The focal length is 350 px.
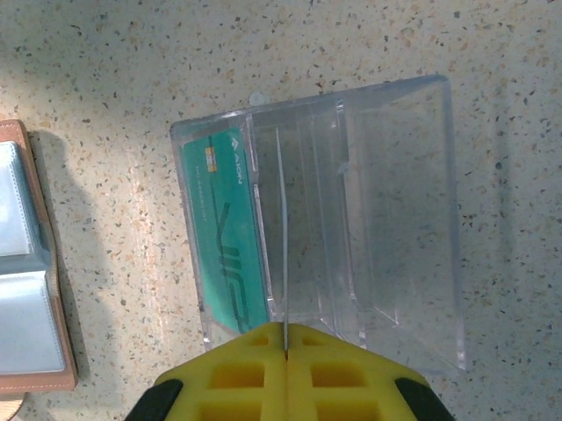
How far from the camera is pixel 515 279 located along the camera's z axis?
0.174 metres

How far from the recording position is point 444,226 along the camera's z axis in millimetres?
172

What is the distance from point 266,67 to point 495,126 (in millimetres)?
116

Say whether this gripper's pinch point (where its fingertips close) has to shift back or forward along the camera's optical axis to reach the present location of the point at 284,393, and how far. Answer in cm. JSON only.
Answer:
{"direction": "back", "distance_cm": 3.5}

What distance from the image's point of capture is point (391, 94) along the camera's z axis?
0.537ft

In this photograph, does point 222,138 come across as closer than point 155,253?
Yes

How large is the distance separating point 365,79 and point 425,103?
0.031 metres

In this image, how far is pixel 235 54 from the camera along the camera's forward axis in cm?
17.3

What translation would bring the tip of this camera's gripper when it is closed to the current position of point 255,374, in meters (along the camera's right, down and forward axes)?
(-0.007, -0.001, -0.022)

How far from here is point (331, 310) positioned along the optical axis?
0.182m

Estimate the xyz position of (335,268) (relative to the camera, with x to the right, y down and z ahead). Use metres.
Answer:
(0.027, 0.028, 0.178)

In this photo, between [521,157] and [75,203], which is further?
[75,203]

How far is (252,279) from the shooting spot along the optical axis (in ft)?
0.474

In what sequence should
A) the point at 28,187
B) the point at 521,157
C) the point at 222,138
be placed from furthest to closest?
the point at 28,187 > the point at 521,157 > the point at 222,138

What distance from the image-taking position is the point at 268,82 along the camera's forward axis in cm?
17.3

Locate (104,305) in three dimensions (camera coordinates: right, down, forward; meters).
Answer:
(-0.105, 0.054, 0.201)

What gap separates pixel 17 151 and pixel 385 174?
19.6 centimetres

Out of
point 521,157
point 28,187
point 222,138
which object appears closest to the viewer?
point 222,138

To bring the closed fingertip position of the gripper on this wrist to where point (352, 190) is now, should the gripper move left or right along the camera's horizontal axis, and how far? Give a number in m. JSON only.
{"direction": "right", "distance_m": 0.034}

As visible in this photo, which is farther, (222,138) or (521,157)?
(521,157)

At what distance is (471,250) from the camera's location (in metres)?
0.174

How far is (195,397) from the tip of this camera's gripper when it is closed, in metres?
0.039

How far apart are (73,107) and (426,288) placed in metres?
0.212

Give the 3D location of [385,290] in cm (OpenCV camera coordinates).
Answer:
(5.4, 4.0, 18.0)

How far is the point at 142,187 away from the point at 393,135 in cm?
13.5

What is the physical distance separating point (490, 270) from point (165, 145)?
0.182 metres

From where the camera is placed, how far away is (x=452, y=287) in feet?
0.577
